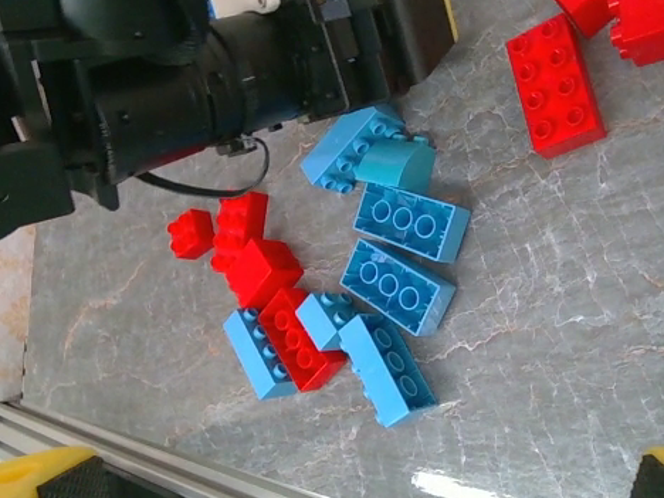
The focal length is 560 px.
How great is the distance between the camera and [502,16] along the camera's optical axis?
1.025 feet

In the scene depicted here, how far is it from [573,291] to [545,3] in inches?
6.18

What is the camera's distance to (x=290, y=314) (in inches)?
14.60

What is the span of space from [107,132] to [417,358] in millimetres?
207

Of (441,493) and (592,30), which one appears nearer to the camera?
(592,30)

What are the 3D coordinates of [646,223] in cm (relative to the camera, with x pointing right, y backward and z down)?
(14.9, -25.3, -1.2)

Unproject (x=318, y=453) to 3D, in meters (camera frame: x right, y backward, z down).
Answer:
(-0.009, -0.371, 0.138)

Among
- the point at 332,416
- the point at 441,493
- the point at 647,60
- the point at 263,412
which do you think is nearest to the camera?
the point at 647,60

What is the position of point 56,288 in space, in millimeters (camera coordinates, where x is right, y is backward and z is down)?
(-311, -642, 45)

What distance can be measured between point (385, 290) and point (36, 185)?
0.609 ft

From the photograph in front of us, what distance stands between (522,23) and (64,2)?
230mm

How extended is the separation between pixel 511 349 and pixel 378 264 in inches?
3.56

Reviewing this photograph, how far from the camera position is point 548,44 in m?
0.274

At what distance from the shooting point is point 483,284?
30.5 cm

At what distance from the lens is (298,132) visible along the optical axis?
1.349ft

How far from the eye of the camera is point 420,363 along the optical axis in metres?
0.326

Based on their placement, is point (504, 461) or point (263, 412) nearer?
point (504, 461)

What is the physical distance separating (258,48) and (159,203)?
296 mm

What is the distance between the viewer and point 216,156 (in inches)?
18.59

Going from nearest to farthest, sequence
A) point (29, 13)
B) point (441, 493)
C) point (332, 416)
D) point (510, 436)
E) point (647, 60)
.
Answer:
point (29, 13)
point (647, 60)
point (510, 436)
point (441, 493)
point (332, 416)

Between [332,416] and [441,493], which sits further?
[332,416]

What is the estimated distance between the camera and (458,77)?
328mm

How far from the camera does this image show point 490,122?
312 mm
